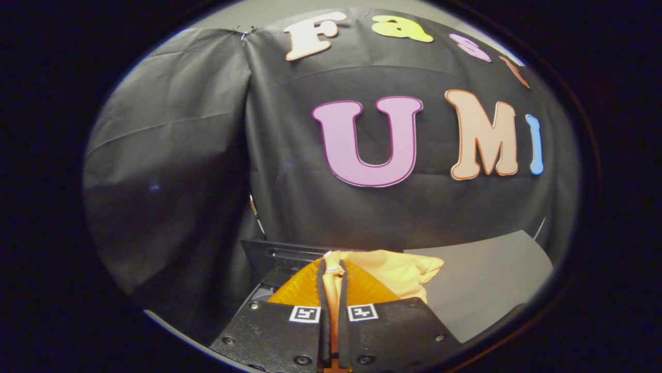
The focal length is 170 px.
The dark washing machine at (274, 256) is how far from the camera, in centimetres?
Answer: about 35.4 cm
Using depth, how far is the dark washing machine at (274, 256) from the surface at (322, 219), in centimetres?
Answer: about 26.8 cm
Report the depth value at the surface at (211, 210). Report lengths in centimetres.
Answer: about 37.6 cm
